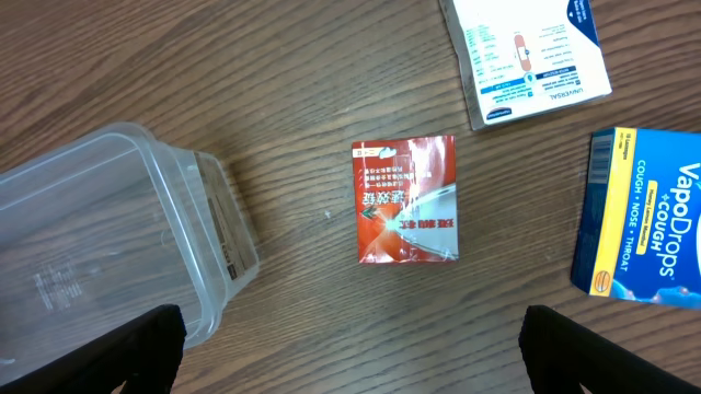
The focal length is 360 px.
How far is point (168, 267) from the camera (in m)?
0.307
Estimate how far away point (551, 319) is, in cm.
8.1
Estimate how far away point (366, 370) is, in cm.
28.9
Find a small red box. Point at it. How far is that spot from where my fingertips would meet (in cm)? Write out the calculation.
Where the fingertips would meet: pixel (346, 326), depth ≈ 9.5 cm
Small red box: pixel (402, 167), depth ≈ 24.4 cm
Ahead = object depth − fingertip depth = 24.4 − 9.5 = 14.9 cm
Right of the fingertips ≈ 3.8 cm
Down from the fingertips ≈ -5.4 cm
Straight-line distance = √(ahead² + right² + down²) = √(14.9² + 3.8² + (-5.4)²) = 16.3 cm
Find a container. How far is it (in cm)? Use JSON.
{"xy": [127, 239], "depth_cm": 31.0}
